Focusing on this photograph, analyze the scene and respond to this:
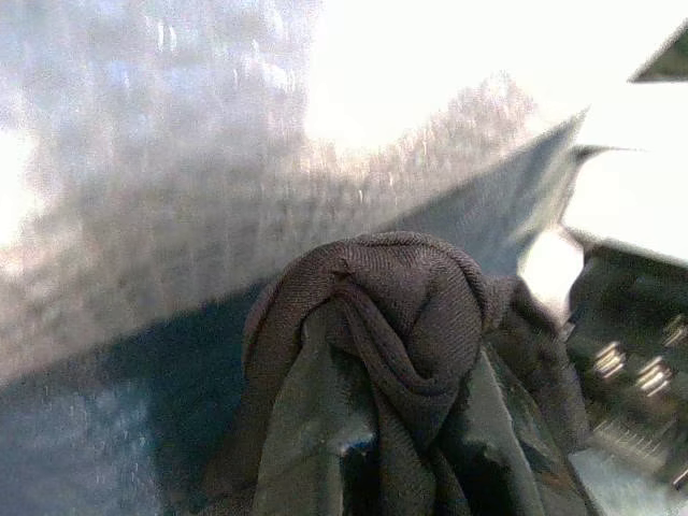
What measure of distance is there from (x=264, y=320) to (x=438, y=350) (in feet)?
0.12

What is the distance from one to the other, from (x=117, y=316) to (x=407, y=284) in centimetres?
7.5

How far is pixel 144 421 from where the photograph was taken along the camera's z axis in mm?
161

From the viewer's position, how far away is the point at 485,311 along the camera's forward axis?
69mm

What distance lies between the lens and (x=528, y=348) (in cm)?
10.2

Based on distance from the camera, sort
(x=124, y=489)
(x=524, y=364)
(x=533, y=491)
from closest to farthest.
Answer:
(x=533, y=491)
(x=524, y=364)
(x=124, y=489)

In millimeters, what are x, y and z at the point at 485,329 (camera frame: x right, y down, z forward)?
(22, 12, 70)

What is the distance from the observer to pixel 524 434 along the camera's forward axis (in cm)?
6.1

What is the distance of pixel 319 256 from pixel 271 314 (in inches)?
0.69

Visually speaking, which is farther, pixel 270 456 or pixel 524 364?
pixel 524 364

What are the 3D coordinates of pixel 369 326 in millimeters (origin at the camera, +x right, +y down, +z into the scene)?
(3, 10, 66)

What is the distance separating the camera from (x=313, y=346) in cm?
7.2

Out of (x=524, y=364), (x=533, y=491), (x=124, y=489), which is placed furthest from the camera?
(x=124, y=489)

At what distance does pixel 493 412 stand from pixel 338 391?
0.072ft

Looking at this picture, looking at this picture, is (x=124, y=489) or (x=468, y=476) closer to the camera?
(x=468, y=476)

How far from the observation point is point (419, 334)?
0.07m

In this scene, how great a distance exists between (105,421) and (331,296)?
0.398ft

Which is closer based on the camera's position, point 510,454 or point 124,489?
point 510,454

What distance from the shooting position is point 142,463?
0.581 feet

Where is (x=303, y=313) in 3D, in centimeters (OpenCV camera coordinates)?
(-0.8, 1.0, 7.8)

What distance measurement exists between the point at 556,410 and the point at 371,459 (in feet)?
0.21

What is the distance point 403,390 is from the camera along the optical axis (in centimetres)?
6.1

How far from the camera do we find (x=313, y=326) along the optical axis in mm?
75
